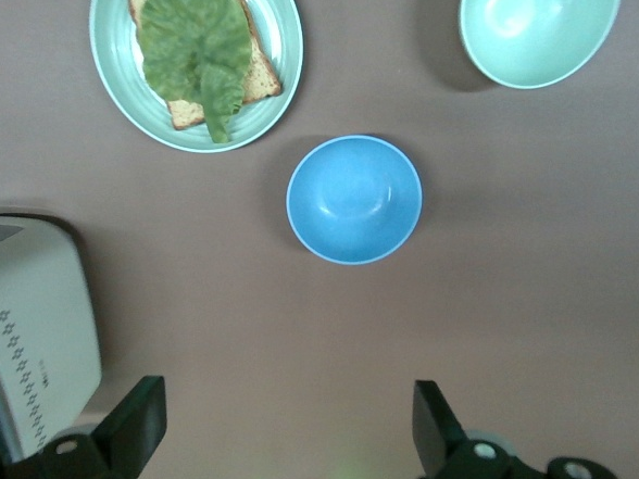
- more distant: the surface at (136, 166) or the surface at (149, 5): The surface at (136, 166).
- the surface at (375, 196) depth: 18.1 inches.
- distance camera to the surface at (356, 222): 18.5 inches.
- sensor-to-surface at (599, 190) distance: 18.8 inches.
